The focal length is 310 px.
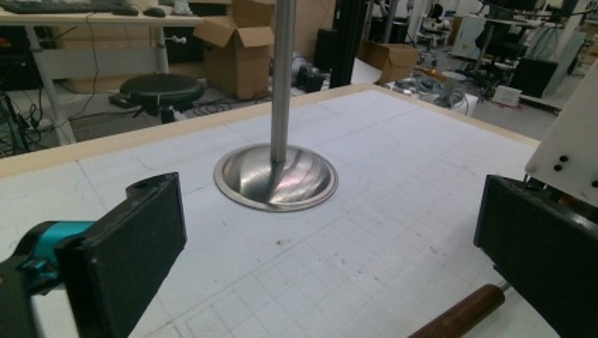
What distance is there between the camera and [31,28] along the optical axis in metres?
1.478

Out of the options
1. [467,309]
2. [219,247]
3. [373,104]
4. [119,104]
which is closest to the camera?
[467,309]

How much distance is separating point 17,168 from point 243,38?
2.023 metres

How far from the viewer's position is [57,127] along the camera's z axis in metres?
1.568

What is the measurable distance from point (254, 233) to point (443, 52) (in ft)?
14.562

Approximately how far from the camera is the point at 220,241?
0.908 feet

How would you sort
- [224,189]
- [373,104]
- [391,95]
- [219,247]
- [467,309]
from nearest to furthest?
[467,309] < [219,247] < [224,189] < [373,104] < [391,95]

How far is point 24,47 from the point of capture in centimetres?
194.1

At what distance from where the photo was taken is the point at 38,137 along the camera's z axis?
1.587 metres

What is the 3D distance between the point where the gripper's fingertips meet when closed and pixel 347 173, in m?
0.287

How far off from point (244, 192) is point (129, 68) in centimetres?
191.0

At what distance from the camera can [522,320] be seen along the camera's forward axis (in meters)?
0.237

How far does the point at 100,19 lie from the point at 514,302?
1626mm

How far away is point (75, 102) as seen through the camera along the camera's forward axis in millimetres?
1970

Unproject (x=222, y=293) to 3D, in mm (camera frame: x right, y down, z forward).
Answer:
(-59, 95, 232)

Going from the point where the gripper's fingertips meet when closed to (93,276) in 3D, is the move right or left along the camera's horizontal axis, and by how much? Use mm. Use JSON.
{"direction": "left", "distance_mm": 44}

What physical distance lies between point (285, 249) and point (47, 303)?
0.177 m

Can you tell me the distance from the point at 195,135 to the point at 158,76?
1037 millimetres

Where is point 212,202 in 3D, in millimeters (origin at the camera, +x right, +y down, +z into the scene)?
(-92, 35, 323)

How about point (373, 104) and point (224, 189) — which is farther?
point (373, 104)

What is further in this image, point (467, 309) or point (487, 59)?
point (487, 59)

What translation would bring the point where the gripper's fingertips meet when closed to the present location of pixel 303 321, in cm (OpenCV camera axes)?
(-0.6, 10.2, 10.5)

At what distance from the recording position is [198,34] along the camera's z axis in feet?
7.737

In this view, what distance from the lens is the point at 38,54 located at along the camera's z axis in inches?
59.94

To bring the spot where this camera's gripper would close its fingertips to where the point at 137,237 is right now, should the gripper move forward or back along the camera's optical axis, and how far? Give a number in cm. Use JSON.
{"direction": "back", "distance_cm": 5.1}

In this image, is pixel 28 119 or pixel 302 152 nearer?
pixel 302 152

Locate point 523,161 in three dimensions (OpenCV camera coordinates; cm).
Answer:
(35.9, -1.3, 48.5)
